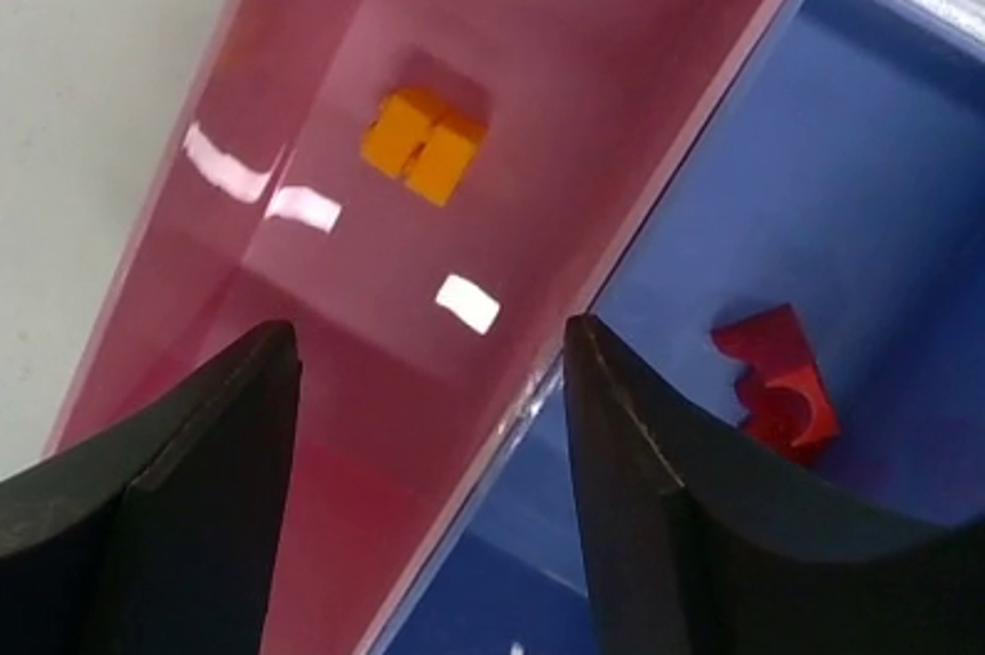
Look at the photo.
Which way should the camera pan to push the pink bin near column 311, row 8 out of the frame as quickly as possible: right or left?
Right.
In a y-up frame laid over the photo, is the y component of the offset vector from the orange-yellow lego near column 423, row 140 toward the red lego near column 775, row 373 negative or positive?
Negative.
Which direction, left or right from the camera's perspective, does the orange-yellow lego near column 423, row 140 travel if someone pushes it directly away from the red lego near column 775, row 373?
Left.
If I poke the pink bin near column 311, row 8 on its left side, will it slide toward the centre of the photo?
Yes.
